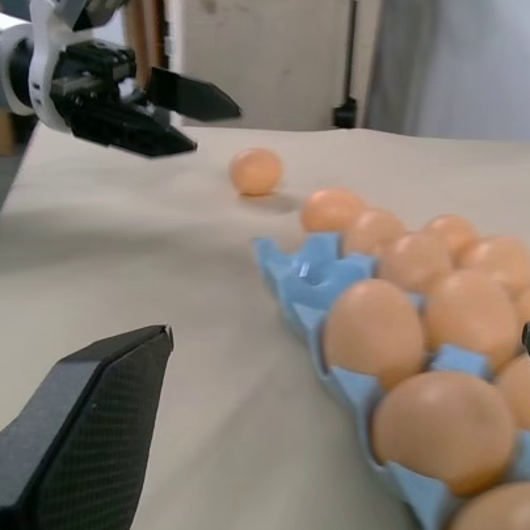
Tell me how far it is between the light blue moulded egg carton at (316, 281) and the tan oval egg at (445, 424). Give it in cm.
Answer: 13.8
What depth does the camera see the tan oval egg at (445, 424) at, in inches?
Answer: 6.3
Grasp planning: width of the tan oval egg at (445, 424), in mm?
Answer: 44
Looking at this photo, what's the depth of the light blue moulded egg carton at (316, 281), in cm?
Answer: 28.2
